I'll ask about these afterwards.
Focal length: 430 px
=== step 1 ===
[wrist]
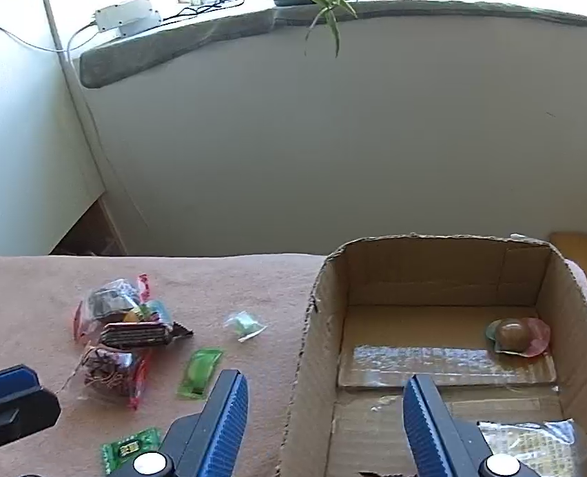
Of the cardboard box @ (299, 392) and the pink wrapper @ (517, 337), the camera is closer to the cardboard box.
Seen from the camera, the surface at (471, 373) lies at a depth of 258 millimeters.
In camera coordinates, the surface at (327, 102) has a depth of 697 millimeters.
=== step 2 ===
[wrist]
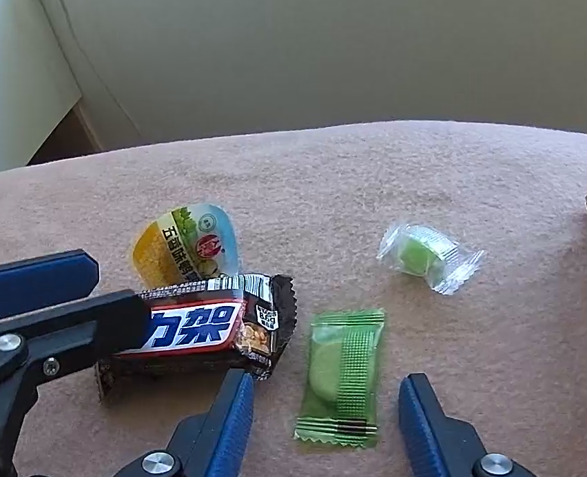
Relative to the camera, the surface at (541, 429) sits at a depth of 102 millimeters.
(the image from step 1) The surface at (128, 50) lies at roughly 704 millimeters from the camera.
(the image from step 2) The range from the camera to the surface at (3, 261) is 204 millimeters.
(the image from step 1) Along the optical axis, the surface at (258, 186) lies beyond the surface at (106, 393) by 540 millimeters.
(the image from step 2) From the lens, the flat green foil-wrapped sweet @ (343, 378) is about 124 millimeters away.
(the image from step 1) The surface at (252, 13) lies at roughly 630 millimeters from the camera.
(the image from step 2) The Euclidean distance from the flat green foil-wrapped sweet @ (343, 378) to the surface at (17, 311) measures 116 millimeters.
